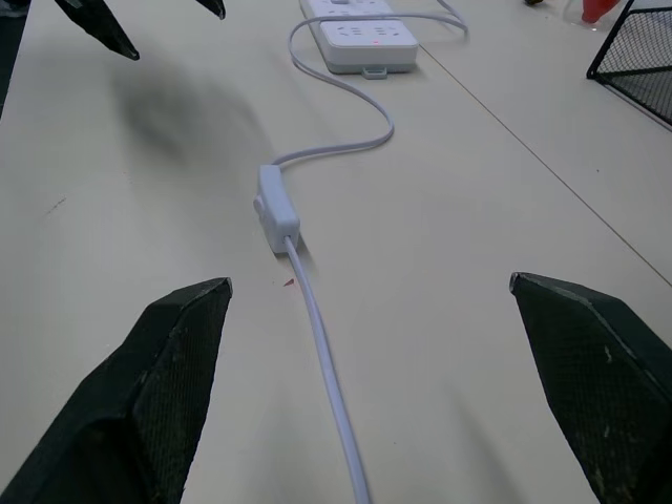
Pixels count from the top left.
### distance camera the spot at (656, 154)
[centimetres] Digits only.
36.5

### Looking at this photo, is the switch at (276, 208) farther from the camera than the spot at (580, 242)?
no

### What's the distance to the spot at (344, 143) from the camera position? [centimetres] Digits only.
32.2

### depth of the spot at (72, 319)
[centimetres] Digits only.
20.2

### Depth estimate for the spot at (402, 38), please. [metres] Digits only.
0.394

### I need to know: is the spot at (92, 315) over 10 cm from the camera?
yes

